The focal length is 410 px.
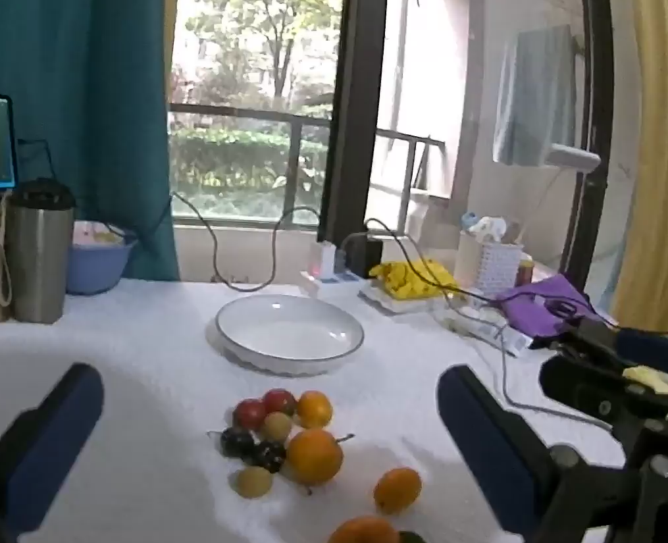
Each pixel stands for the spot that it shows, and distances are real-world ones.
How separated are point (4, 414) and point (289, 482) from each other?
0.242 m

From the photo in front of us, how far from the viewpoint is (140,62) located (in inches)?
17.41

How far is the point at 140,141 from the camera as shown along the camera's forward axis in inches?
19.69

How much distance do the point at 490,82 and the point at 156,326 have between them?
0.907 metres

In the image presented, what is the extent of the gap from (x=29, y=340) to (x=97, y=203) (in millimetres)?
288

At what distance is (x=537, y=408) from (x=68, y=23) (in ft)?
2.716

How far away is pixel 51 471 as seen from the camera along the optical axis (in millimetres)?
63

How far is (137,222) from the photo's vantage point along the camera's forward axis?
0.555m

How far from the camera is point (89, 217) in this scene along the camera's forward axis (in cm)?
56.8

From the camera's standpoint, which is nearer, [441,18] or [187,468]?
[187,468]

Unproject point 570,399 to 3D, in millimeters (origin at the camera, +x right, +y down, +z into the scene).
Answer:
(94, 50, 133)

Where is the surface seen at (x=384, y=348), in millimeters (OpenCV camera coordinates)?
(66, 99, 515)

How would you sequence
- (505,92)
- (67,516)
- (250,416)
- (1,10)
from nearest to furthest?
1. (67,516)
2. (250,416)
3. (1,10)
4. (505,92)

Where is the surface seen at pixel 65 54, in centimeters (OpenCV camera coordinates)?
(-40.5, -34.0, 45.8)

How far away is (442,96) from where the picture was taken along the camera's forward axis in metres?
0.833

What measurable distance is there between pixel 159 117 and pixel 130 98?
52 millimetres

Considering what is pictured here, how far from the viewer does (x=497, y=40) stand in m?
0.831

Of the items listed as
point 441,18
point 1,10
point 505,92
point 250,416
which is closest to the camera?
point 250,416

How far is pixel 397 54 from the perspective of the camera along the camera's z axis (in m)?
0.756

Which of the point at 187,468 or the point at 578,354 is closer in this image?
the point at 187,468

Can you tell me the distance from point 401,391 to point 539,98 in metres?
0.943

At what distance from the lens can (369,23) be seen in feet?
2.122

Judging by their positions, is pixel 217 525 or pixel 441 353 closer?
pixel 217 525
